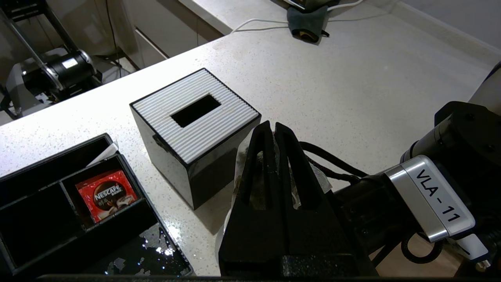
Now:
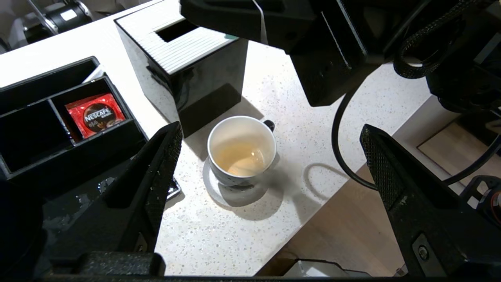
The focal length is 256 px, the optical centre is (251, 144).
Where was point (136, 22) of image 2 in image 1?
[152, 105]
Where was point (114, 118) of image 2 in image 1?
[125, 194]
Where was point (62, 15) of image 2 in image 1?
[63, 63]
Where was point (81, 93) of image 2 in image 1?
[92, 171]
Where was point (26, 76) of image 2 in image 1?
[32, 146]
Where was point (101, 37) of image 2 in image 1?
[109, 102]
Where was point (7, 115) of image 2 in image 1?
[16, 202]
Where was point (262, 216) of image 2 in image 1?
out of view
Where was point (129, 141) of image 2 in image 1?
[138, 217]
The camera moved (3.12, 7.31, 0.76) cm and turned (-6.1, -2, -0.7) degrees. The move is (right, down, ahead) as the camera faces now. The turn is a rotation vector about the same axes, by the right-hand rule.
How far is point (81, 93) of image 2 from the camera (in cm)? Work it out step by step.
Match in image 1: (92, 171)
Lens distortion: small
Corrected for the turn = (92, 171) rotated by (6.1, 2, 0.7) degrees = (105, 142)
Shift in y = 142 - 93 = 49 px
Pixels from centre = 142 - 144 = -2 px
Depth = (focal length * move down - pixels from centre * move ahead) / shift = (256 * 7.31 - (-2) * 0.76) / 49 = (1871.36 - (-1.52)) / 49 = 1872.88 / 49 = 38.2 cm
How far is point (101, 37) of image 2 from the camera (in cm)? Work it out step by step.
Match in image 1: (109, 102)
Lens distortion: small
Corrected for the turn = (109, 102) rotated by (6.1, 2, 0.7) degrees = (118, 73)
Shift in y = 73 - 37 = 36 px
Pixels from centre = 73 - 144 = -71 px
Depth = (focal length * move down - pixels from centre * move ahead) / shift = (256 * 7.31 - (-71) * 0.76) / 36 = (1871.36 - (-53.96)) / 36 = 1925.32 / 36 = 53.5 cm
